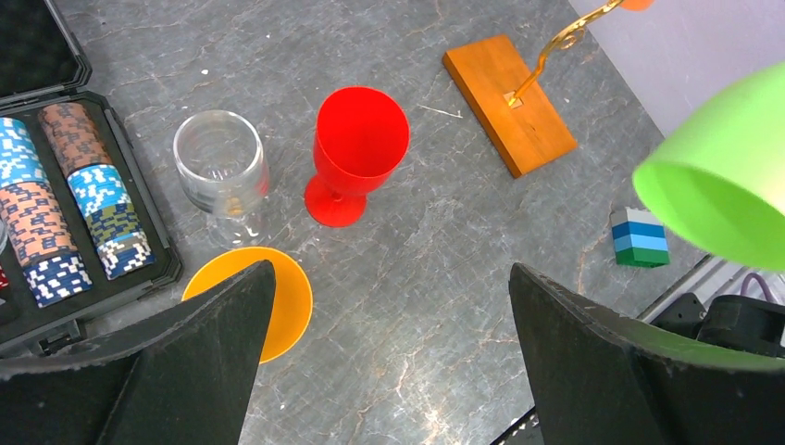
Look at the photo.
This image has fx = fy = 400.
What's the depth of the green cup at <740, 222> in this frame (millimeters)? It's roughly 219 millimeters from the lens.
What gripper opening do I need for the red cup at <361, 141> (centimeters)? Maybe 7.2 centimeters.
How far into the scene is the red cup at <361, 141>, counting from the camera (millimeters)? The red cup at <361, 141> sits about 395 millimeters away.
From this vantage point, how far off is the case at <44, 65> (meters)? About 0.376 meters from the camera.
